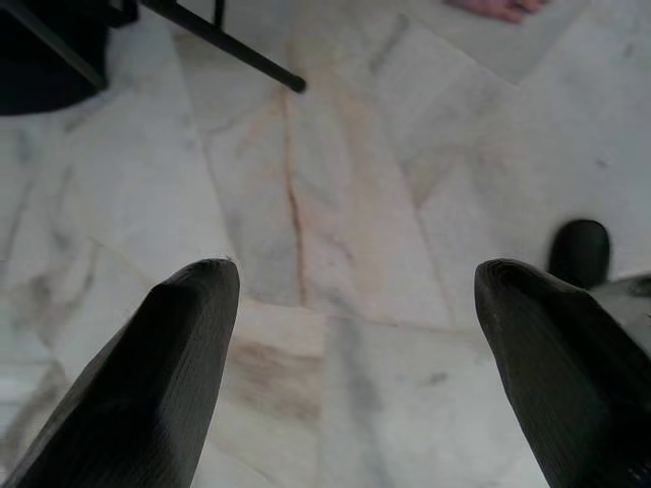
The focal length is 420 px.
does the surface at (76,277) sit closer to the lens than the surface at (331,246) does Nope.
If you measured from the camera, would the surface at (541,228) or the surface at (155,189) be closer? The surface at (541,228).
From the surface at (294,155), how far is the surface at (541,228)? ~395 millimeters.
